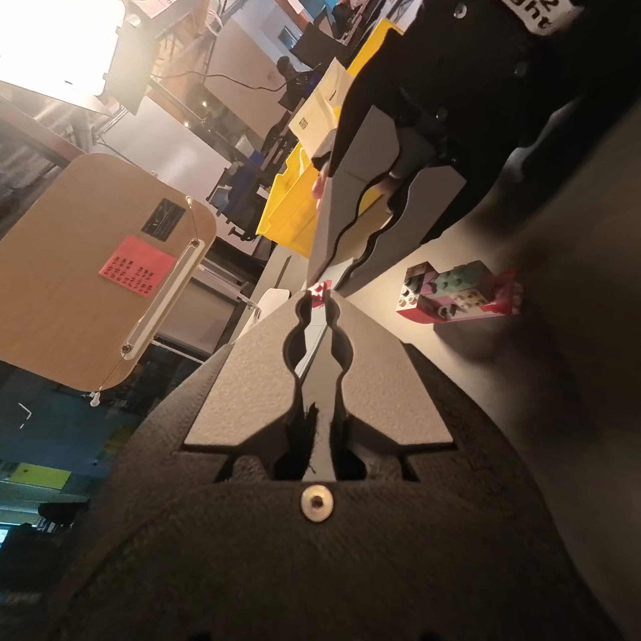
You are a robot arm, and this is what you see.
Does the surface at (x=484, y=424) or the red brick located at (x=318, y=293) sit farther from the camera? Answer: the red brick located at (x=318, y=293)
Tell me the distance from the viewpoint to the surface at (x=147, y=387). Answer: ~3.867 meters
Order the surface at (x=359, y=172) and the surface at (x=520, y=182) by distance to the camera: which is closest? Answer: the surface at (x=359, y=172)
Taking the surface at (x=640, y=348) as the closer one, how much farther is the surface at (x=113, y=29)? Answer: ~0.495 meters
